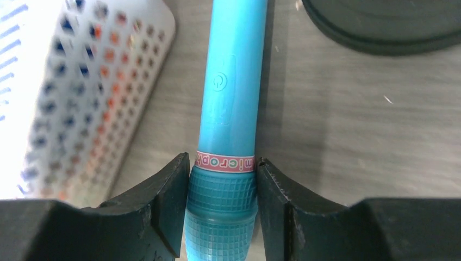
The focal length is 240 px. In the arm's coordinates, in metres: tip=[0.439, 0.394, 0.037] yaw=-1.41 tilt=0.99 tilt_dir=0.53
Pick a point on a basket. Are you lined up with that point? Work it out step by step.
Basket: pixel (81, 81)
Spot straight below the gripper: (222, 161)
Error right in the image ≈ -0.044 m
Error up in the image ≈ 0.043 m
Image right, in the arm's axes = (cos(yaw), sin(yaw)) = (cos(-1.41), sin(-1.41)) = (0.160, -0.987)
Image up, in the arm's axes = (-sin(yaw), cos(yaw)) = (0.987, 0.160)
Move = error right × image right + error up × image up = -0.044 × (0.160, -0.987) + 0.043 × (0.987, 0.160) = (0.035, 0.050) m
Target = tip + move = (0.439, 0.394) + (0.035, 0.050) = (0.474, 0.444) m
Length of the move = √(0.035² + 0.050²) = 0.061 m
Lined up (within 0.02 m)? 0.061 ≥ 0.02, so no
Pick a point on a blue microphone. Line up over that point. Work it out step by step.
Blue microphone: pixel (231, 98)
Spot straight below the gripper: (222, 161)
Error right in the image ≈ 0.017 m
Error up in the image ≈ 0.036 m
Image right, in the arm's axes = (cos(yaw), sin(yaw)) = (cos(-1.41), sin(-1.41)) = (0.160, -0.987)
Image up, in the arm's axes = (-sin(yaw), cos(yaw)) = (0.987, 0.160)
Move = error right × image right + error up × image up = 0.017 × (0.160, -0.987) + 0.036 × (0.987, 0.160) = (0.038, -0.011) m
Target = tip + move = (0.439, 0.394) + (0.038, -0.011) = (0.477, 0.383) m
Length of the move = √(0.038² + (-0.011)²) = 0.040 m
Lined up before moving (within 0.02 m)? 0.040 ≥ 0.02, so no
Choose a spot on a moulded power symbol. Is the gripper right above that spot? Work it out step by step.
Moulded power symbol: pixel (217, 81)
Spot straight below the gripper: (222, 161)
Error right in the image ≈ 0.010 m (as if seen from straight overhead; perspective puts the point's pixel left of the landing spot)
Error up in the image ≈ 0.045 m
Image right, in the arm's axes = (cos(yaw), sin(yaw)) = (cos(-1.41), sin(-1.41)) = (0.160, -0.987)
Image up, in the arm's axes = (-sin(yaw), cos(yaw)) = (0.987, 0.160)
Move = error right × image right + error up × image up = 0.010 × (0.160, -0.987) + 0.045 × (0.987, 0.160) = (0.046, -0.003) m
Target = tip + move = (0.439, 0.394) + (0.046, -0.003) = (0.485, 0.391) m
Length of the move = √(0.046² + (-0.003)²) = 0.046 m
Lined up (within 0.02 m)? 0.046 ≥ 0.02, so no
